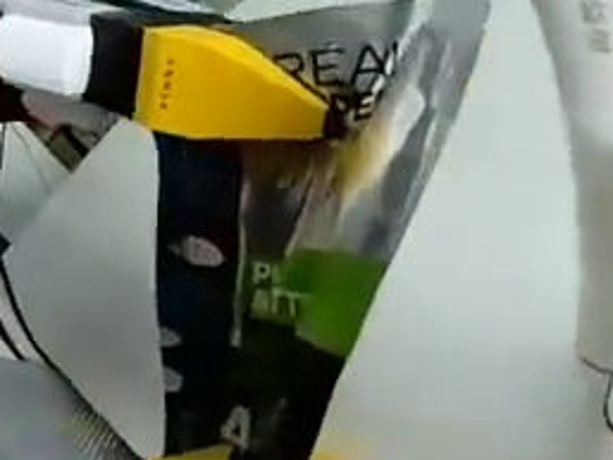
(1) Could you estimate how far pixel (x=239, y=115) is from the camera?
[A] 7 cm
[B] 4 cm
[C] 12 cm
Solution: C
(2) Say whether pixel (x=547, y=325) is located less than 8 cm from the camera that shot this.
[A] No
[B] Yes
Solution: A
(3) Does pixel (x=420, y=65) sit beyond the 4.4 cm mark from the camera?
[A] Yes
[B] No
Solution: A
